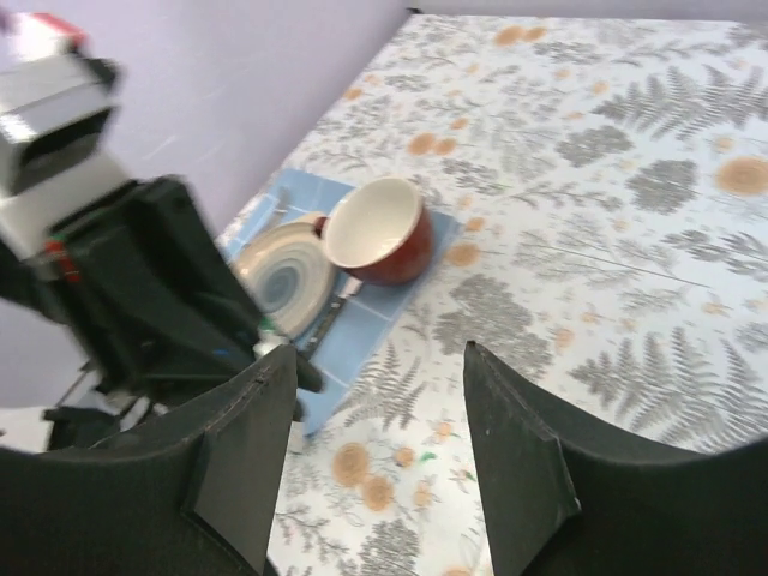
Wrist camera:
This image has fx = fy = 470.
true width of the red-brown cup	4 inches
